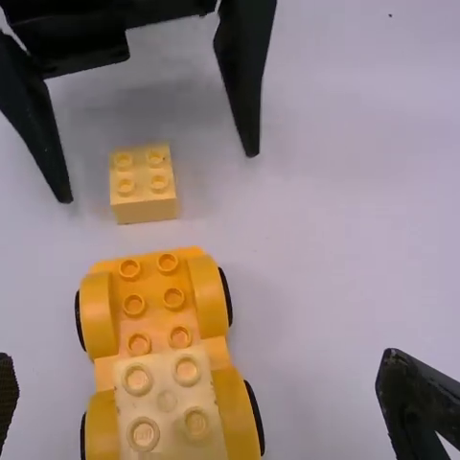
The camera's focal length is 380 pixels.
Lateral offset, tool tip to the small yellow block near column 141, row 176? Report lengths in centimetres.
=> 2.7 cm left
